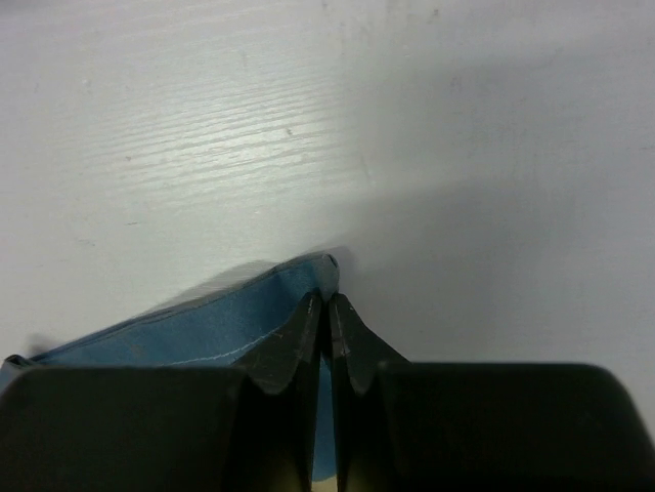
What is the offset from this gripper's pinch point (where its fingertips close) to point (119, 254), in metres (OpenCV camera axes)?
(-0.076, -0.017, 0.000)

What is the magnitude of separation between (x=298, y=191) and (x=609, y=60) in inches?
4.06

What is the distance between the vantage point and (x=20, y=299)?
0.159 meters

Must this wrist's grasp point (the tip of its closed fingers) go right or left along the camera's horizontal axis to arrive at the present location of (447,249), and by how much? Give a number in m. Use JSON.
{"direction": "right", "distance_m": 0.042}

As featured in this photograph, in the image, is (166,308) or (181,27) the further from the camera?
(166,308)

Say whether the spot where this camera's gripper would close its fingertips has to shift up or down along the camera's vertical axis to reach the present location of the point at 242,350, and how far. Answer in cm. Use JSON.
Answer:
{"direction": "down", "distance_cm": 1.9}

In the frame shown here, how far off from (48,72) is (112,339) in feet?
0.326

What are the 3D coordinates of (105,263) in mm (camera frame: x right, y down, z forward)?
(-82, 7, 151)

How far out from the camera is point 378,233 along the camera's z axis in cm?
13.8

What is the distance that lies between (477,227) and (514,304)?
31mm

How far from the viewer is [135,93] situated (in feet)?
0.444

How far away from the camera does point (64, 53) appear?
134 mm

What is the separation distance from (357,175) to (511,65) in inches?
2.27

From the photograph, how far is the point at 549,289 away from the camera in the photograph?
0.454ft

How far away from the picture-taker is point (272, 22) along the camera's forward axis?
0.126m

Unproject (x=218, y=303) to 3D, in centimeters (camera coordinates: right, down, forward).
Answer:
(-3.9, 2.2, 14.8)

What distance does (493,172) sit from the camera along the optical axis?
13.1 cm

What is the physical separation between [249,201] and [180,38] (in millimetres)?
57

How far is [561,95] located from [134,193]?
0.477ft

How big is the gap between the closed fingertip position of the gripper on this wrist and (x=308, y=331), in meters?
0.047

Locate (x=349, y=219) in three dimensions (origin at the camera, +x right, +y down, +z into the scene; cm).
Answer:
(0.9, -0.8, 13.7)

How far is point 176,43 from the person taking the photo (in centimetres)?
13.0

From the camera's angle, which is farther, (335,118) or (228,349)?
(228,349)

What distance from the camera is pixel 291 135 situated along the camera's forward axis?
0.437ft

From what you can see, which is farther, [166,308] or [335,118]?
[166,308]
